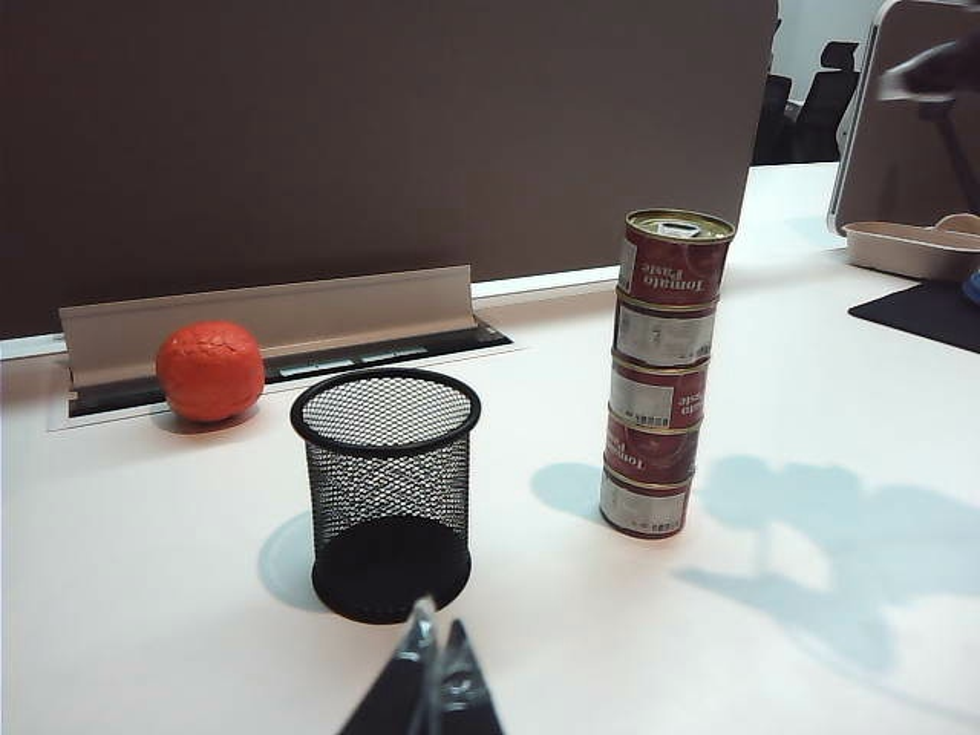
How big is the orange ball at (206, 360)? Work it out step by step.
Real size ≈ 7.5 cm
Endpoints: (194, 324), (229, 422)
Size in the image = sqrt((229 - 194)^2 + (422 - 324)^2) = 104 px
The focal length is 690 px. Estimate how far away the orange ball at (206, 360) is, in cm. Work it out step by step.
Distance = focal length * real size / size in the image = 690 * 7.5 / 104 = 49.8 cm
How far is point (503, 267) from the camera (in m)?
0.790
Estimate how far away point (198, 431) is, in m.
0.505
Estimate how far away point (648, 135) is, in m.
0.814
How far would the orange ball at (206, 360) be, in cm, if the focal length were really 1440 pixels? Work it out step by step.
Distance = focal length * real size / size in the image = 1440 * 7.5 / 104 = 103.8 cm
